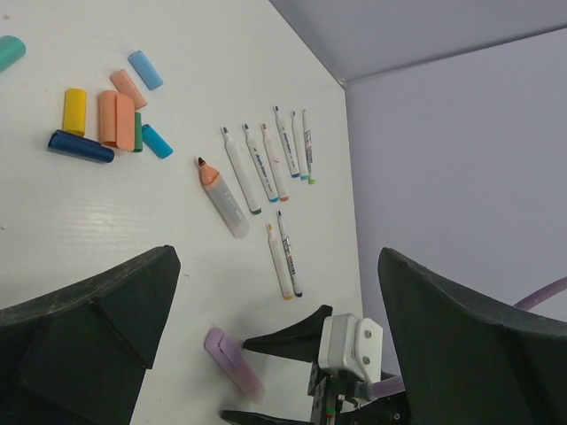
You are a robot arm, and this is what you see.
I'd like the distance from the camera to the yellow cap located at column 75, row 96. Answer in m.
The camera is 0.228 m from the yellow cap located at column 75, row 96.
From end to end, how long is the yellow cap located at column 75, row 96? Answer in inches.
Maybe 1.2 in.
